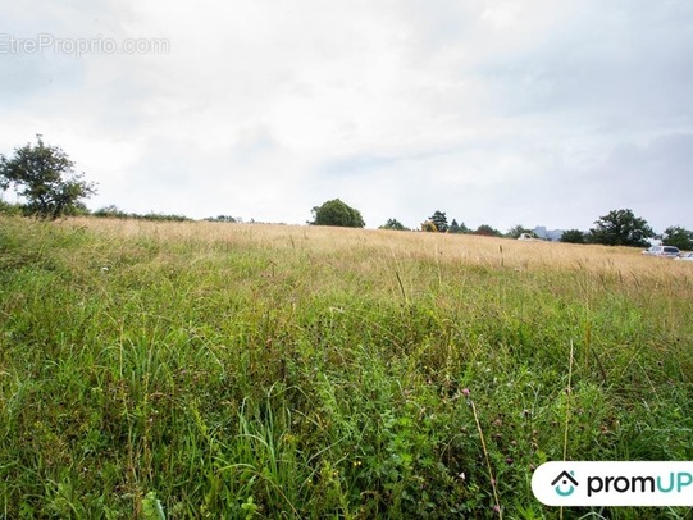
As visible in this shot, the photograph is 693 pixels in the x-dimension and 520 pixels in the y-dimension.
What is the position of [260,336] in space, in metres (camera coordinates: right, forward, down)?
(-0.71, 2.37, 0.63)

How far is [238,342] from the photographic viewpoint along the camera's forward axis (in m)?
2.50

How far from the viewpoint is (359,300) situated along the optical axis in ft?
12.5

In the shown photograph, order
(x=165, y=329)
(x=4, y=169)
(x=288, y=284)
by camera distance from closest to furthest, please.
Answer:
(x=165, y=329), (x=288, y=284), (x=4, y=169)

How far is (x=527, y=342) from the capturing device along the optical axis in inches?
115

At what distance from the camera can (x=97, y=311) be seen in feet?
9.38

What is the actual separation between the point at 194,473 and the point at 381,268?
489cm

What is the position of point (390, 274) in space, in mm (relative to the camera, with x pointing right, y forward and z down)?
(777, 5352, 274)

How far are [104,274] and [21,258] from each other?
1523mm

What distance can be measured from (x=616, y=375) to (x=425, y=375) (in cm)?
151

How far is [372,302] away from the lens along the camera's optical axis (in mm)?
3742

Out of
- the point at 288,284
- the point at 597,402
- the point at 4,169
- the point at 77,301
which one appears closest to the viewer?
the point at 597,402

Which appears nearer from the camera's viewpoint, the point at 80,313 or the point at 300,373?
the point at 300,373

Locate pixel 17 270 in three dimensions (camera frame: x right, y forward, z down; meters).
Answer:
(-4.85, 4.09, 0.16)

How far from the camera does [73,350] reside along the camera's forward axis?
91.3 inches

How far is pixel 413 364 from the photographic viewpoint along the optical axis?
7.07 feet

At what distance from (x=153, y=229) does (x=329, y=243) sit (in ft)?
17.8

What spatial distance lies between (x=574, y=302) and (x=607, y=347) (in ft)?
5.25

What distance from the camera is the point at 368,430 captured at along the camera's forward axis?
1575 mm

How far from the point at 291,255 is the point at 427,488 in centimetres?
616

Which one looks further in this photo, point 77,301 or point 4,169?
point 4,169

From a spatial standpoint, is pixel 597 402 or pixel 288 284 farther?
pixel 288 284

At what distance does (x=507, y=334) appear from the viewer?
3.04 metres
